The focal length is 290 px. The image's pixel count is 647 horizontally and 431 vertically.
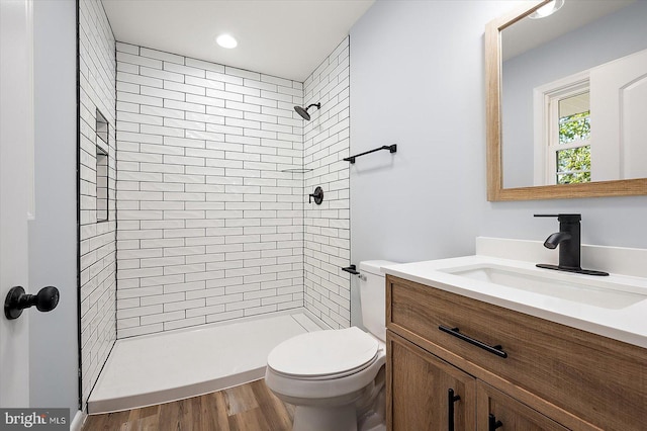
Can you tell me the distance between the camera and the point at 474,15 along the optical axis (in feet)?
4.37

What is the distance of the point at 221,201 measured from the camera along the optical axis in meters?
2.79

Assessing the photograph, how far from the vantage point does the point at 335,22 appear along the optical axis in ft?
7.21

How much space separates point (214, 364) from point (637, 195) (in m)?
2.38

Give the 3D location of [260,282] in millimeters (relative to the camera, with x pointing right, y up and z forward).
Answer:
(-631, -671, 2941)

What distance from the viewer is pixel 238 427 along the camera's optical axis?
158 cm

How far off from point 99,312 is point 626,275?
264 centimetres

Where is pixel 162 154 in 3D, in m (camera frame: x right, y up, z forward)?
(-1.41, 0.54, 2.58)

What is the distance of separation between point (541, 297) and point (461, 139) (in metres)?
0.91

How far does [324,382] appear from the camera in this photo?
1.23m

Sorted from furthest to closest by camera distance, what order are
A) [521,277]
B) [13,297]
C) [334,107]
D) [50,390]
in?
[334,107] > [50,390] > [521,277] > [13,297]

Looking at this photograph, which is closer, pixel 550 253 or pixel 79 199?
pixel 550 253

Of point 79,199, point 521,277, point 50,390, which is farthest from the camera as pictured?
point 79,199

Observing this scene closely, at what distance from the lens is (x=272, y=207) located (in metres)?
3.00

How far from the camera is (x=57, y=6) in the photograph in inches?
52.0

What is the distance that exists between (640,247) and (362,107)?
1.66 metres

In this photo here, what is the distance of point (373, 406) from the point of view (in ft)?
5.09

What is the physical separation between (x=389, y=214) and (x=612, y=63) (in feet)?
3.81

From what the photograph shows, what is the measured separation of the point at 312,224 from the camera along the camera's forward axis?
115 inches

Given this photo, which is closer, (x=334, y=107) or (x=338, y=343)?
(x=338, y=343)

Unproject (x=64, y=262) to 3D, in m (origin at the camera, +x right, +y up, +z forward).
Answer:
(-1.20, -0.22, 1.36)

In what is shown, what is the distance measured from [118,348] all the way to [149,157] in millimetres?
1568

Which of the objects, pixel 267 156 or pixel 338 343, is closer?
pixel 338 343
